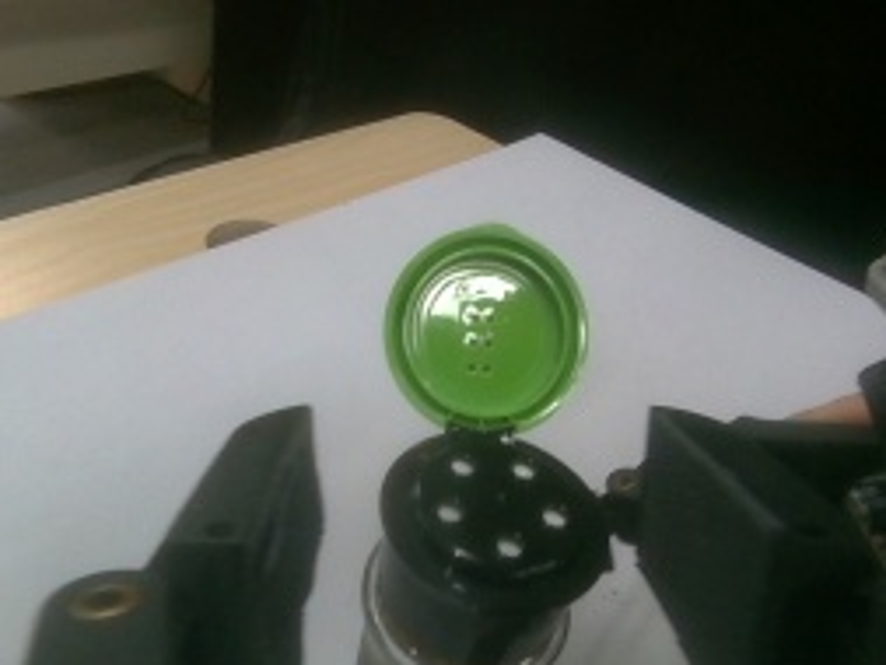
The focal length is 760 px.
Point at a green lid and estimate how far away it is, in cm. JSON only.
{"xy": [485, 316], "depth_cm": 15.4}
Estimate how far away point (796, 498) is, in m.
0.08
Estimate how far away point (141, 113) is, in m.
1.97
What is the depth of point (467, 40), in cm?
80.9
